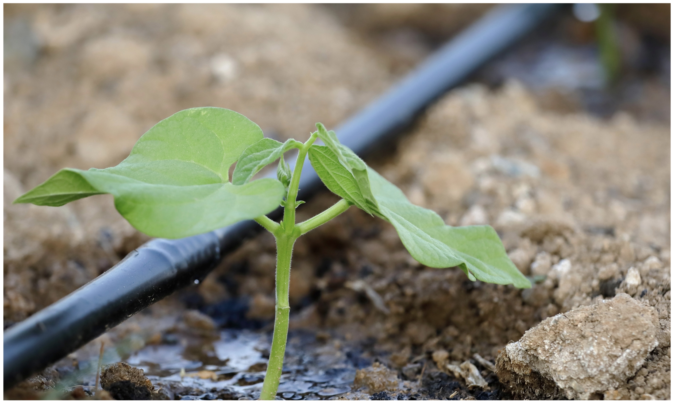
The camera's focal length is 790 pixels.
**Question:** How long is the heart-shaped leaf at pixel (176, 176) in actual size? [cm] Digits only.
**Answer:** 6

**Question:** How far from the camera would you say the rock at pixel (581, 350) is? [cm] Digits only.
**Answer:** 20

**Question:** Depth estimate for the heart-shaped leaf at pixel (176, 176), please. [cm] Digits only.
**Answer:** 19

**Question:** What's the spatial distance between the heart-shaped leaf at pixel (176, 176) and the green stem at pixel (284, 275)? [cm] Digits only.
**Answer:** 4

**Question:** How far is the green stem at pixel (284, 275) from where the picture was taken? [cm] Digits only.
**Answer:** 20

